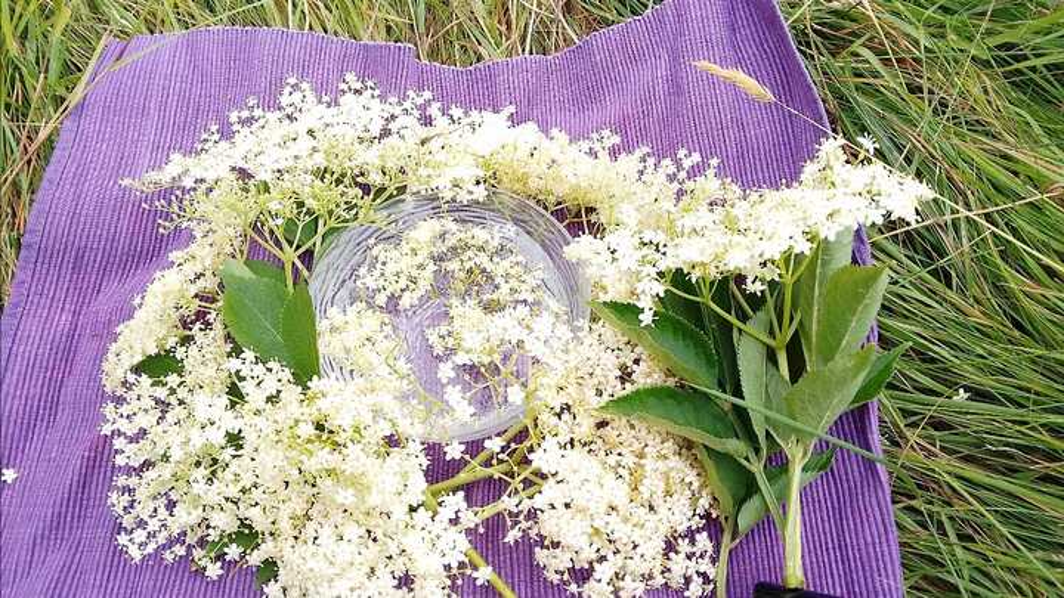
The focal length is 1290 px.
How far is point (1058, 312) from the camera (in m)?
0.890
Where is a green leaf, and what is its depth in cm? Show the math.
Location: (680, 417)
Edges: (619, 396), (748, 446)
Span in the image = sqrt((748 - 619)**2 + (446 - 396)**2) = 138 px
Physical span ~ 7.6 cm
Distance = focal length * physical span / span in the image = 1290 * 7.6 / 138 = 71.0 cm
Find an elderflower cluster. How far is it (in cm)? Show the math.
Location: (744, 228)
Edges: (587, 269), (921, 183)
Span in the image = sqrt((921 - 587)**2 + (269 - 183)**2) = 345 px
Physical span ~ 18.1 cm
Distance = focal length * physical span / span in the image = 1290 * 18.1 / 345 = 67.7 cm
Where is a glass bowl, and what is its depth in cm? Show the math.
Location: (432, 310)
Edges: (316, 310), (577, 266)
Span in the image = sqrt((577 - 316)**2 + (310 - 266)**2) = 265 px
Physical span ~ 16.4 cm
Distance = focal length * physical span / span in the image = 1290 * 16.4 / 265 = 79.8 cm
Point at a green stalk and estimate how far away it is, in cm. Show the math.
Location: (794, 523)
Edges: (792, 586), (801, 448)
Span in the image = sqrt((801 - 792)**2 + (586 - 448)**2) = 138 px
Physical span ~ 7.6 cm
Distance = focal length * physical span / span in the image = 1290 * 7.6 / 138 = 71.0 cm
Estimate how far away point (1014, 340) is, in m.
0.888
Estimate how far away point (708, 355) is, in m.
0.719
